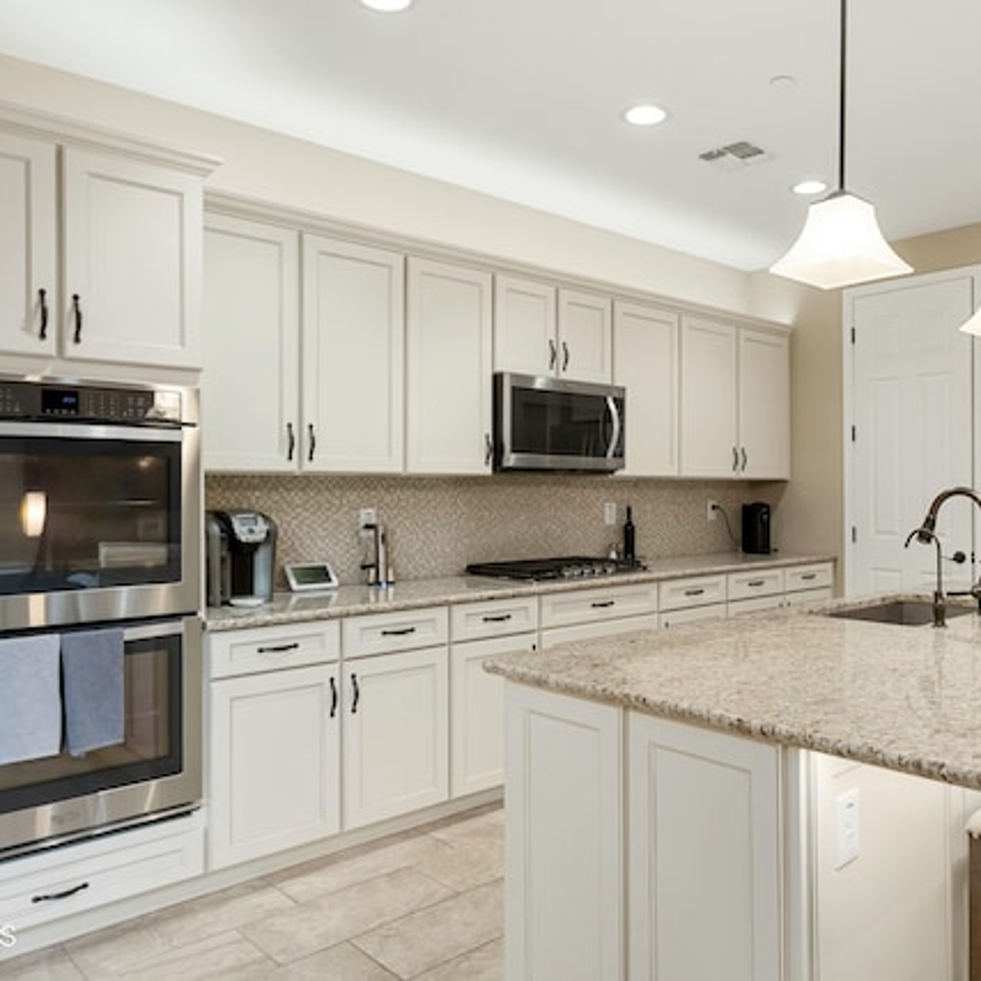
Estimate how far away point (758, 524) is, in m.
5.574
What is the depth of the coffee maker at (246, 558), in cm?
316.8
